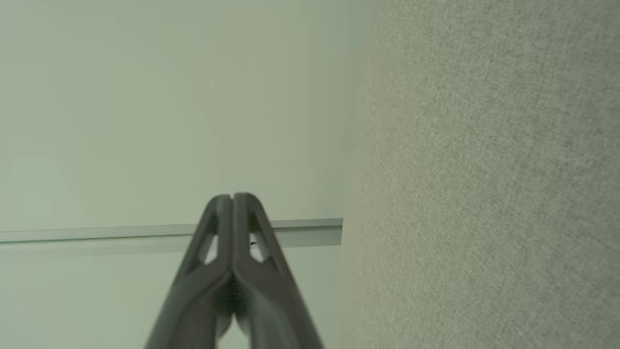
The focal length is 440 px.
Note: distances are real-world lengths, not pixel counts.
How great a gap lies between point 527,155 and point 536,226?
26 millimetres

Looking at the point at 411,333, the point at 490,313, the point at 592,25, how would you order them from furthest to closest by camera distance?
the point at 411,333, the point at 490,313, the point at 592,25

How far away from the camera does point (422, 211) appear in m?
0.247

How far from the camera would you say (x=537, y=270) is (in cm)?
17.7

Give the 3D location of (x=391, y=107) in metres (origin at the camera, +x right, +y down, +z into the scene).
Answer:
(0.047, -0.041, 0.275)

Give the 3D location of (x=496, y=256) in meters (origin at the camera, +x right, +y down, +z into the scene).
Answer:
(0.074, 0.033, 0.195)

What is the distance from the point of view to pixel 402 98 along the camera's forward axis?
0.261 metres

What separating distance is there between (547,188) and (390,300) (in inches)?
5.78

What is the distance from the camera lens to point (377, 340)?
1.044ft

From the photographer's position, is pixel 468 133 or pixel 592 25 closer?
pixel 592 25

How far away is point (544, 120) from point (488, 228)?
53mm

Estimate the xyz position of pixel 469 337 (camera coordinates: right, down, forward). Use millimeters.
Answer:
(71, 74, 216)

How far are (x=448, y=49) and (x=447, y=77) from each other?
0.50 inches

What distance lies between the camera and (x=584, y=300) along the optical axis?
16.1cm

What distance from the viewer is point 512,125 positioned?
18.1 cm

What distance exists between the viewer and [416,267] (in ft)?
0.842

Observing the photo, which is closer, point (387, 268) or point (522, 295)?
point (522, 295)

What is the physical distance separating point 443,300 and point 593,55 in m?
0.132

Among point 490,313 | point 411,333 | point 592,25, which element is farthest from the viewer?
point 411,333

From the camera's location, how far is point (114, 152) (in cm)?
50.3

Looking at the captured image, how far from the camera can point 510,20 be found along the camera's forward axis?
178mm

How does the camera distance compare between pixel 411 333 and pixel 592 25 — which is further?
pixel 411 333

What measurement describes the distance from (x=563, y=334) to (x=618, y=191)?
5.6 cm
